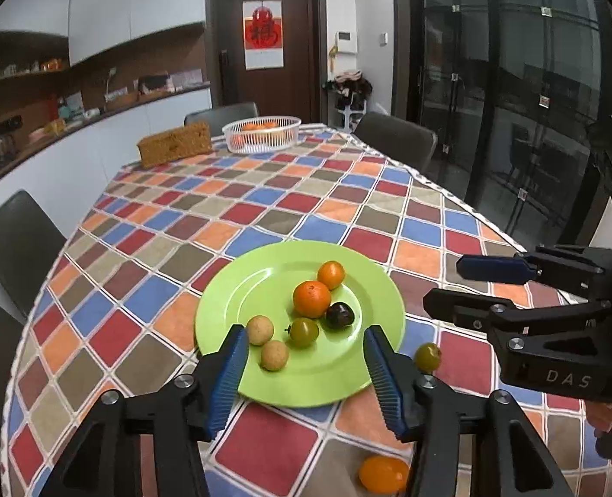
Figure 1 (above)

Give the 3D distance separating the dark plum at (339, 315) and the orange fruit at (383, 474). My estimate is 15.3 centimetres.
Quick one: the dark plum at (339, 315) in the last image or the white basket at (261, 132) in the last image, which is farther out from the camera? The white basket is further away.
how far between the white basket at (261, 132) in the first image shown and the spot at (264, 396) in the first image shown Estimated: 68.6 centimetres.
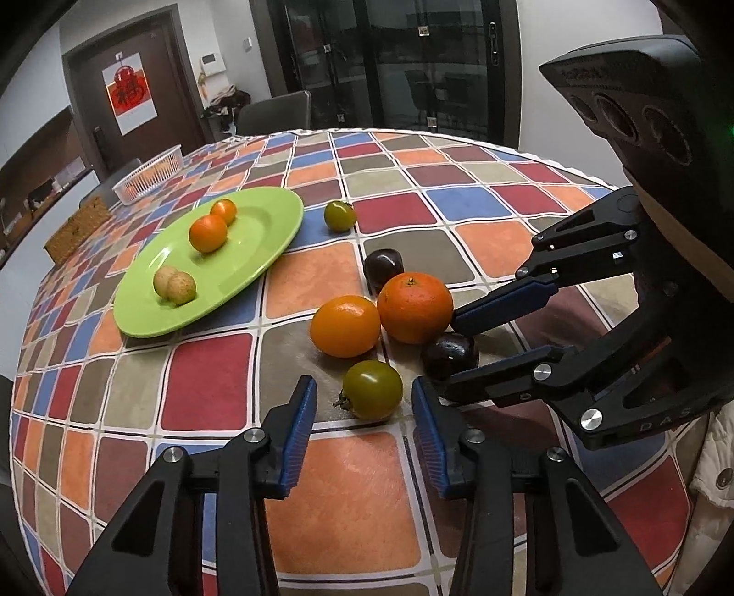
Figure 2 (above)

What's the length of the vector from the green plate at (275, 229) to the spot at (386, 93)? I'd say 141.9 centimetres.
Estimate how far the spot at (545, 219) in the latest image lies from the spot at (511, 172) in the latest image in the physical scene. It's about 12.0 centimetres.
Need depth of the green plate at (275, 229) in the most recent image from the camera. Estimated at 23.5 centimetres.
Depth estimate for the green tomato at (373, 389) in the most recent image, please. That's 11.5 centimetres.
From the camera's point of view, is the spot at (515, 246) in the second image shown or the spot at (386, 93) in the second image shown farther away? The spot at (386, 93) in the second image shown is further.
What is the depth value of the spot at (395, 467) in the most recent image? 11.1 centimetres or so.
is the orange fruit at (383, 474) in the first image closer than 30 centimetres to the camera Yes
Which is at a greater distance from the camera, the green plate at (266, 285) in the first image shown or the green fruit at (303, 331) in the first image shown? I think the green plate.
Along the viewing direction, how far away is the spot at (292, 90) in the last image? I'd say 143.1 centimetres.
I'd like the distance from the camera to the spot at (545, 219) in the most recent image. 21.9 centimetres.
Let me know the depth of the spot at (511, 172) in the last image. About 29.5 centimetres.
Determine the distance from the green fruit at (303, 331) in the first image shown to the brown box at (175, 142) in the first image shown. That's roughly 79.8 centimetres.
